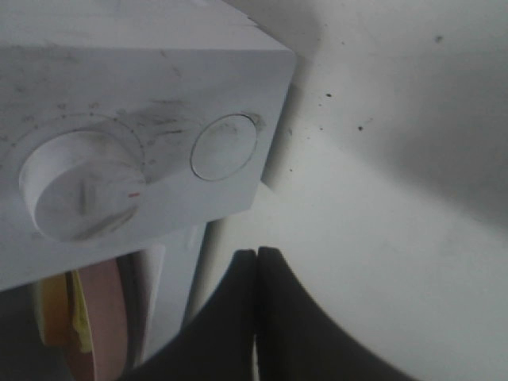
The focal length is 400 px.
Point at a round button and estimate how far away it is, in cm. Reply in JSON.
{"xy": [82, 184], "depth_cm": 13.0}
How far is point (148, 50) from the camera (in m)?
0.14
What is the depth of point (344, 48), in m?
0.18
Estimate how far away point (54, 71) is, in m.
0.12
